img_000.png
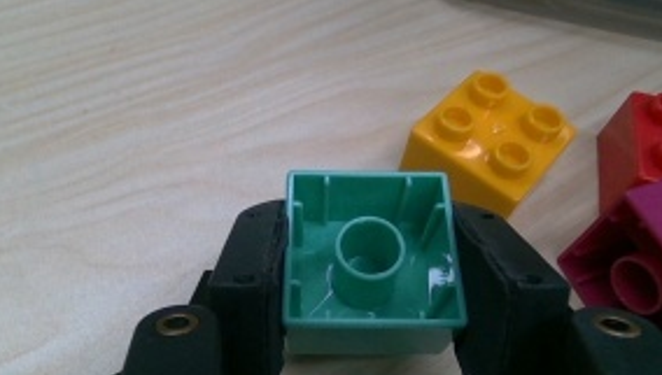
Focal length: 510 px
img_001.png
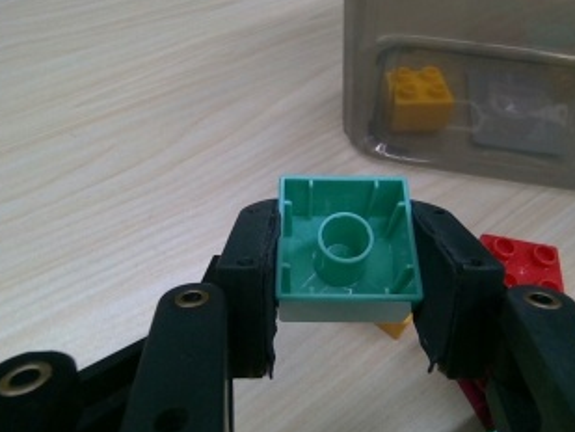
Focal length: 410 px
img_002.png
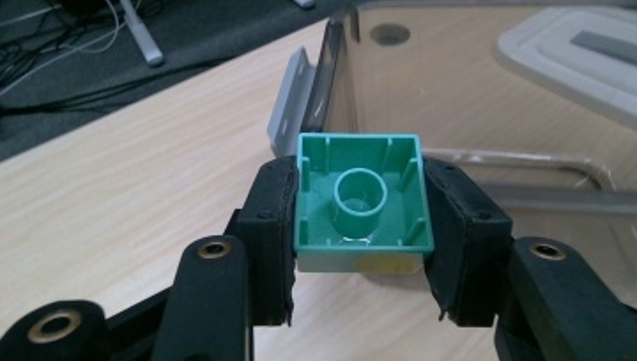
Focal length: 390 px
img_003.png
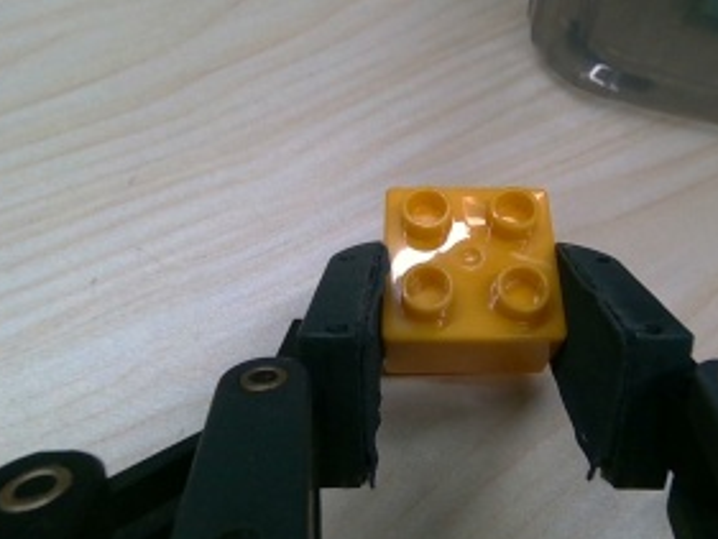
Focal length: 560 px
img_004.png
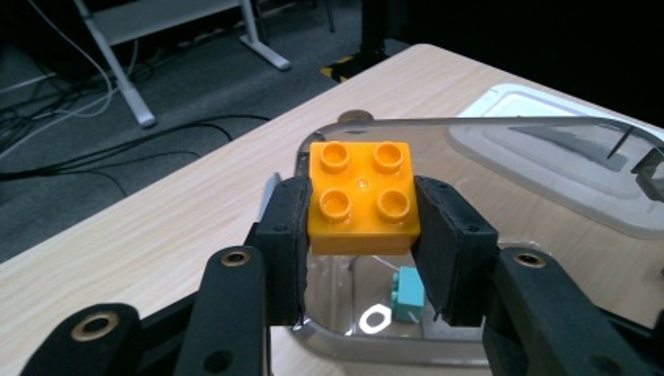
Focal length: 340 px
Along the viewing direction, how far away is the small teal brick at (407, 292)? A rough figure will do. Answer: 26 centimeters.
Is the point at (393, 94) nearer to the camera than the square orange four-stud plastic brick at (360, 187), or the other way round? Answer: The square orange four-stud plastic brick at (360, 187).
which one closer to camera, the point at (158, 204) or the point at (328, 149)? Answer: The point at (328, 149).
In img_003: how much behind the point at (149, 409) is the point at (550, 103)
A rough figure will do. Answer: 4 centimeters.
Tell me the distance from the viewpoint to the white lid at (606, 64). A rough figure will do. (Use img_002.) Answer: 25 centimeters.
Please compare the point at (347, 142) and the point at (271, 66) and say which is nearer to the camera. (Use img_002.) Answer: The point at (347, 142).
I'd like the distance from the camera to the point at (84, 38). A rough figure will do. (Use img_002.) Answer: 179 centimeters.
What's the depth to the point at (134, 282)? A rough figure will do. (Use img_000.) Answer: 12 centimeters.
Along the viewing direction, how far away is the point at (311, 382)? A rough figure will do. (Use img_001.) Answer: 16 centimeters.
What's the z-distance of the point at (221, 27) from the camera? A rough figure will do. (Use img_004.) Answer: 216 centimeters.
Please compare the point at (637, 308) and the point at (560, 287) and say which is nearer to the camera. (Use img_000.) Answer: The point at (560, 287).
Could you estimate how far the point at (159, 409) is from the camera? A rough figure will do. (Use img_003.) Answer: 11 centimeters.
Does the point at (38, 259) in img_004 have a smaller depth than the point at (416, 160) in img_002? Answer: No.
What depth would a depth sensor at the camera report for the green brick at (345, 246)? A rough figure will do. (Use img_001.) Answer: 11 centimeters.
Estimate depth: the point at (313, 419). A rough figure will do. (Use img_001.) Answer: 15 centimeters.
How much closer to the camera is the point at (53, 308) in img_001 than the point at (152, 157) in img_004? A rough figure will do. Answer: 122 centimeters.
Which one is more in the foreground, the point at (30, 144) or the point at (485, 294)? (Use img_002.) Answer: The point at (485, 294).
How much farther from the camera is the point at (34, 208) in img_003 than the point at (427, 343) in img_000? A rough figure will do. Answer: 5 centimeters.
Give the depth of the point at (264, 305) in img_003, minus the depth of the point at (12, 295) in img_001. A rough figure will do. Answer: -6 centimeters.
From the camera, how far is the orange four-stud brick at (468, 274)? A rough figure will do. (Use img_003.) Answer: 9 centimeters.
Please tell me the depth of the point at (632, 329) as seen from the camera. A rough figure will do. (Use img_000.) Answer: 7 centimeters.
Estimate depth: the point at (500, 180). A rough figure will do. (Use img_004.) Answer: 28 centimeters.
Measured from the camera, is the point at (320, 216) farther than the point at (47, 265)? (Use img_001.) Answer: No.
